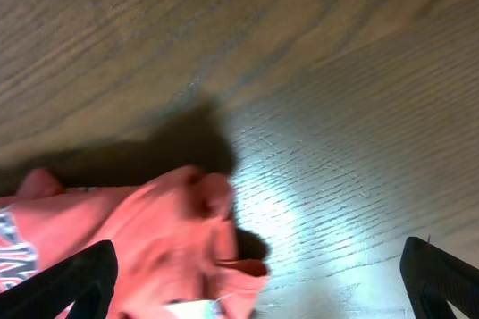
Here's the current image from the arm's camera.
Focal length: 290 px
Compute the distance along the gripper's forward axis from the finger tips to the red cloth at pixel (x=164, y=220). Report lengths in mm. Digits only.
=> 87
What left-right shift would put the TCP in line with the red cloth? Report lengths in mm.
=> 62 left
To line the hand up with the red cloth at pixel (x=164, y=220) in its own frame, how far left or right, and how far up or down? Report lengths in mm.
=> 62 left and 49 down
